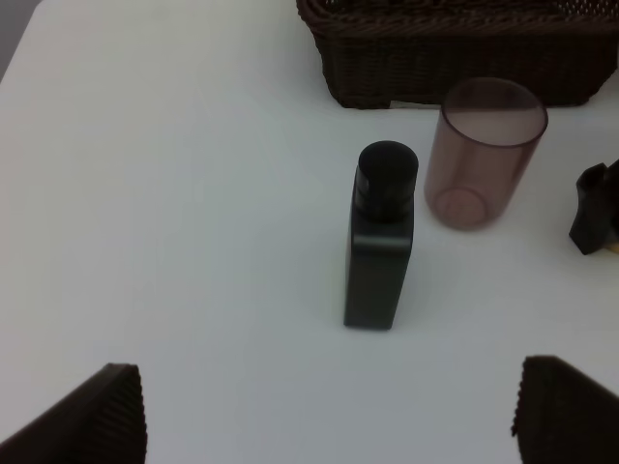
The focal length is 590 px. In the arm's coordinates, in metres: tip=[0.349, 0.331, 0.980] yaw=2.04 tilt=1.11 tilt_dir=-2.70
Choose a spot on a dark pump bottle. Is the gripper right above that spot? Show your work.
Dark pump bottle: pixel (381, 208)
Going straight down, the gripper lands: below the picture
Gap right in the picture: about 0.040 m
Gap up in the picture: about 0.151 m
Picture right, in the arm's axes = (cos(yaw), sin(yaw)) = (cos(2.04), sin(2.04)) = (-0.452, 0.892)
Picture up, in the arm's axes = (-sin(yaw), cos(yaw)) = (-0.892, -0.452)
Move = gap right * picture right + gap up * picture up = 0.040 * (-0.452, 0.892) + 0.151 * (-0.892, -0.452) = (-0.153, -0.033) m
Goal = tip + move = (0.349, 0.331) + (-0.153, -0.033) = (0.196, 0.298) m
Length of the move = sqrt((-0.153)^2 + (-0.033)^2) = 0.157 m
Lined up (within 0.02 m)? 0.157 >= 0.02, so no
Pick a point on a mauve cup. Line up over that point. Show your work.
Mauve cup: pixel (493, 123)
Going straight down, the gripper lands: below the picture
Gap right in the picture: about 0.129 m
Gap up in the picture: about 0.257 m
Picture right, in the arm's axes = (cos(yaw), sin(yaw)) = (cos(2.04), sin(2.04)) = (-0.452, 0.892)
Picture up, in the arm's axes = (-sin(yaw), cos(yaw)) = (-0.892, -0.452)
Move = gap right * picture right + gap up * picture up = 0.129 * (-0.452, 0.892) + 0.257 * (-0.892, -0.452) = (-0.288, -0.001) m
Goal = tip + move = (0.349, 0.331) + (-0.288, -0.001) = (0.061, 0.330) m
Length of the move = sqrt((-0.288)^2 + (-0.001)^2) = 0.288 m
Lined up to begin with (within 0.02 m)? 0.288 >= 0.02, so no
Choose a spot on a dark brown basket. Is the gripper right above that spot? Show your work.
Dark brown basket: pixel (388, 50)
Going straight down, the gripper lands: below the picture
Gap right in the picture: about 0.064 m
Gap up in the picture: about 0.336 m
Picture right, in the arm's axes = (cos(yaw), sin(yaw)) = (cos(2.04), sin(2.04)) = (-0.452, 0.892)
Picture up, in the arm's axes = (-sin(yaw), cos(yaw)) = (-0.892, -0.452)
Move = gap right * picture right + gap up * picture up = 0.064 * (-0.452, 0.892) + 0.336 * (-0.892, -0.452) = (-0.329, -0.095) m
Goal = tip + move = (0.349, 0.331) + (-0.329, -0.095) = (0.020, 0.236) m
Length of the move = sqrt((-0.329)^2 + (-0.095)^2) = 0.342 m
Lined up (within 0.02 m)? 0.342 >= 0.02, so no
